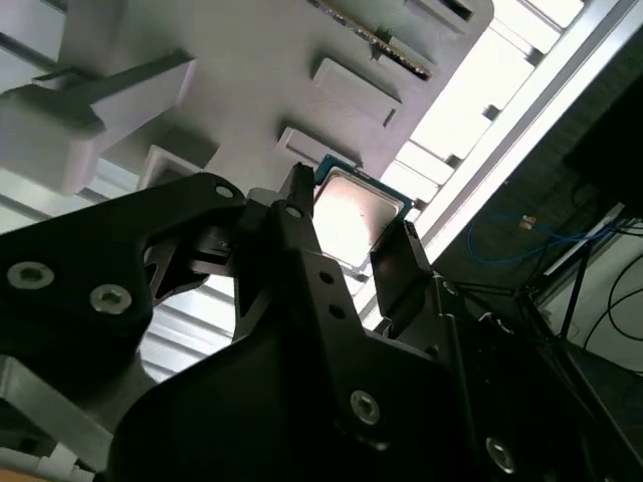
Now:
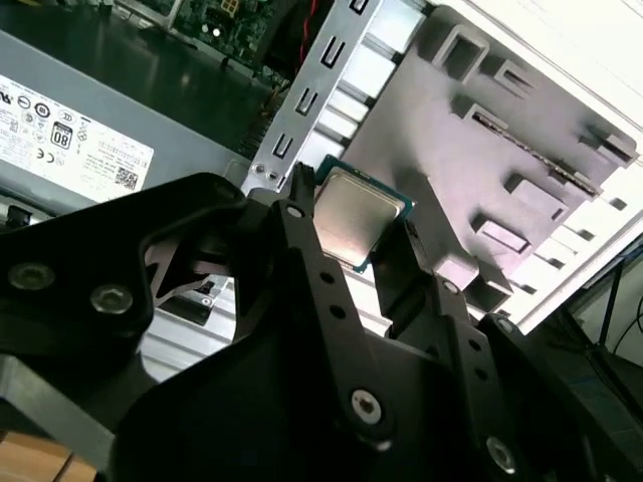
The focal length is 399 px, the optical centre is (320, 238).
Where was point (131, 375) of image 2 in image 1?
on the gripper
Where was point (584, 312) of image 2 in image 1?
[550, 303]
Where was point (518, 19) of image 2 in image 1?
out of view
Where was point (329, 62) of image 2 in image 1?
out of view
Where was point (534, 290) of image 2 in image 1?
hidden
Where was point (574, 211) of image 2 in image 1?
[420, 119]
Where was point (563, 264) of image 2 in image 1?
[426, 205]
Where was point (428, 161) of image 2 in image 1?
[188, 36]
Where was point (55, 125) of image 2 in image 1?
out of view
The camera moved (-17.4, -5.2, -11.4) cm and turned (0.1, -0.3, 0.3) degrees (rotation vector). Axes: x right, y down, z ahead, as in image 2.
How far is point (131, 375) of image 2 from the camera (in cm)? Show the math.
Match in image 1: it moves with the camera, so can't triangulate
Estimated depth ≈ 6.5 cm
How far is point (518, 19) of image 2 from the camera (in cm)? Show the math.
Match in image 1: out of view, so can't triangulate
Estimated depth ≈ 29.5 cm
